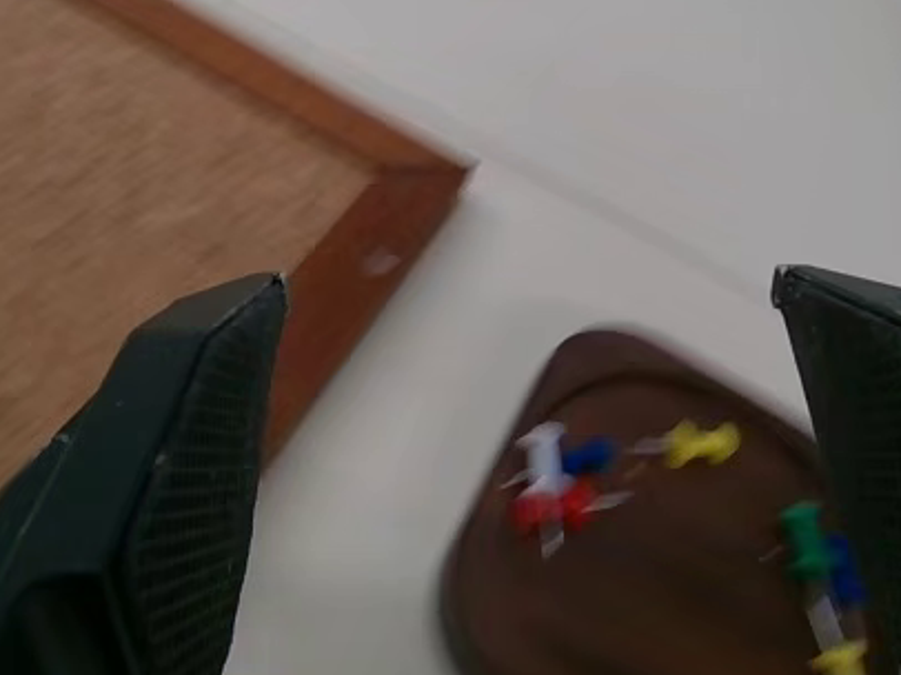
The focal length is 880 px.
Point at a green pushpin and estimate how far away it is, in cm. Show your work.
Location: (808, 565)
Endpoints: (798, 502), (815, 580)
Size in the image = √((815 − 798)² + (580 − 502)²) = 80 px
Actual size ≈ 1.6 cm
Depth = focal length × actual size / size in the image = 880 × 1.6 / 80 = 17.6 cm
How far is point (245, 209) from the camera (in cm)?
19.3
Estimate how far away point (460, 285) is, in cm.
20.8
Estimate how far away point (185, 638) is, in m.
0.068
